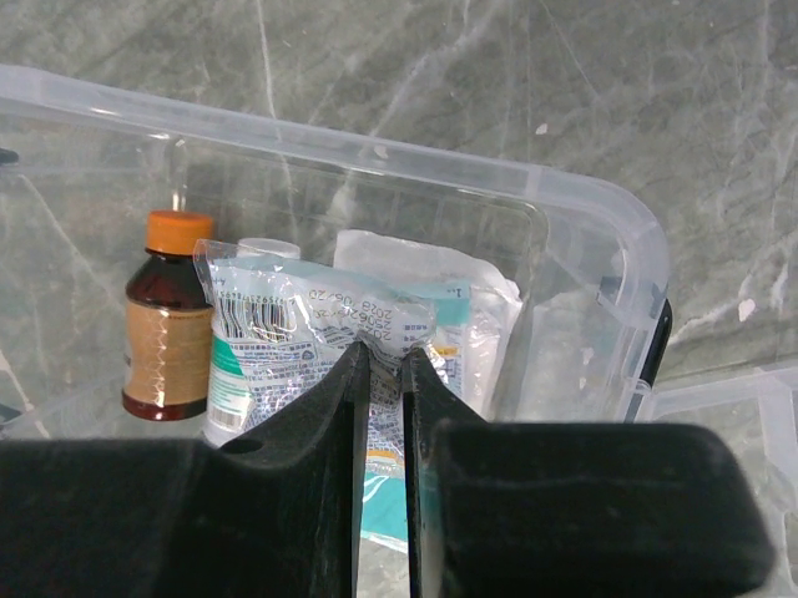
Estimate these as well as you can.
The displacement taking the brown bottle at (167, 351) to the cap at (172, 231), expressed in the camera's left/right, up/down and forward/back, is 0 in right, 2 in up and 0 in back.
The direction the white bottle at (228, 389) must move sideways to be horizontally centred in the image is right.
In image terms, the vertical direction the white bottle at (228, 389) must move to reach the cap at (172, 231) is up.
